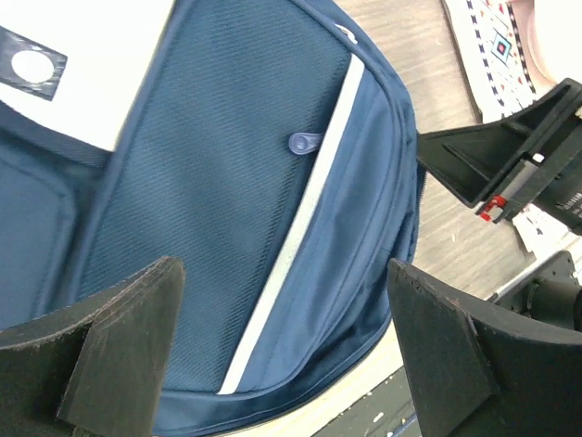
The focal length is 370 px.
How far is the point at (555, 332) from me, looking through this camera?
A. 73 millimetres B. 136 millimetres
A

How far is the point at (221, 105) from me, looking through this camera?
A. 369 millimetres B. 216 millimetres
B

How far is the point at (32, 249) from me, looking through this camera?
A. 66 millimetres B. 188 millimetres C. 111 millimetres
B

How far is the point at (477, 245) from me, looking through this camera?
A. 746 millimetres B. 272 millimetres C. 450 millimetres
C

How far is the point at (207, 250) from me, looking through this camera?
A. 224 millimetres B. 372 millimetres
A

How far is the point at (391, 386) from me, looking through this camera?
A. 212 millimetres B. 389 millimetres C. 713 millimetres
B

the depth at the point at (407, 66)?
A. 856 millimetres B. 407 millimetres
B

